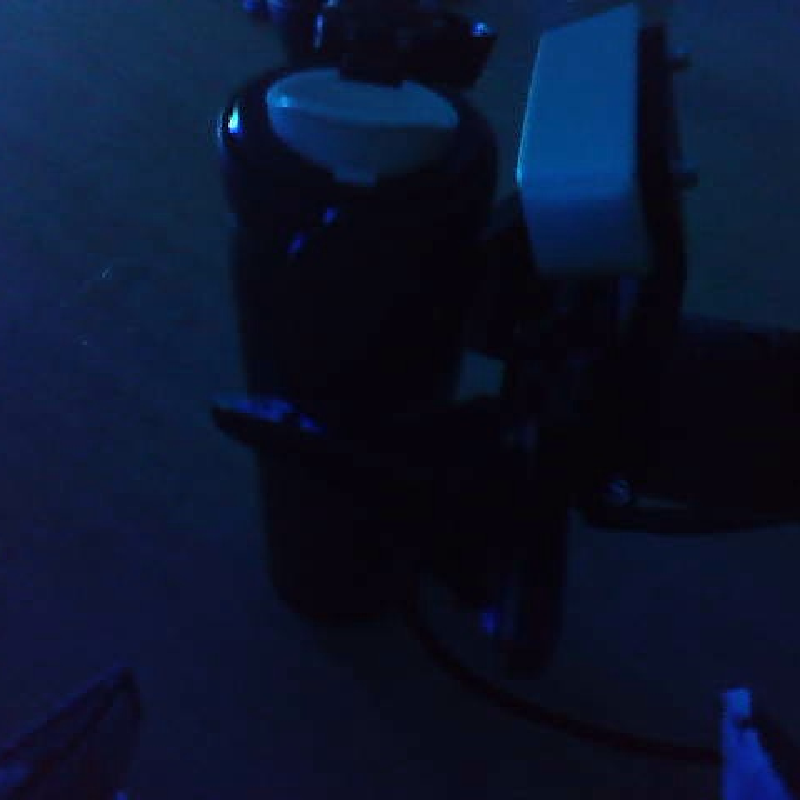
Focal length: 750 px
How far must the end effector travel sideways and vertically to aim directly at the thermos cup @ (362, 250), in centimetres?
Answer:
2.2 centimeters to the left and 2.8 centimeters up in the gripper's own frame.
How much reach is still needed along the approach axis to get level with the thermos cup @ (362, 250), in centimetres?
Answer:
9.7 centimeters in the pointing direction.
